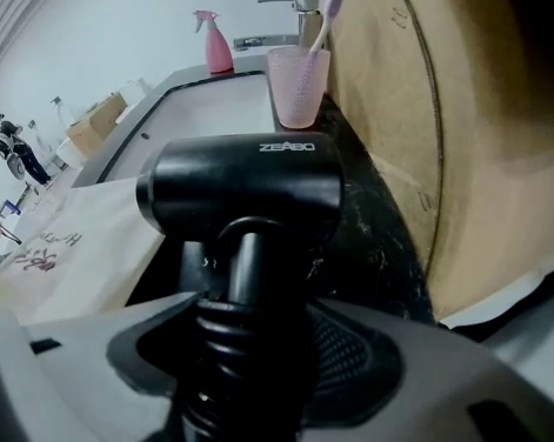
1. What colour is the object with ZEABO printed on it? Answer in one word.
Black
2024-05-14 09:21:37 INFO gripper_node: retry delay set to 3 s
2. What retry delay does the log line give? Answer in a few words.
3 s
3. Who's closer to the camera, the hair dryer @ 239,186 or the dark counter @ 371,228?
The hair dryer.
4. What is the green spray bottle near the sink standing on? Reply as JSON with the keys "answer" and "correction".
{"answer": "the counter by the sink", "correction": "the spray bottle is pink, not green"}
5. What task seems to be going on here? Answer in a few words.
Handling a hair dryer at a sink
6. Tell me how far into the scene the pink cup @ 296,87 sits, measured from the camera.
18.4 centimetres.
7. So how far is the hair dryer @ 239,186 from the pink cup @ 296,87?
18.0 centimetres.
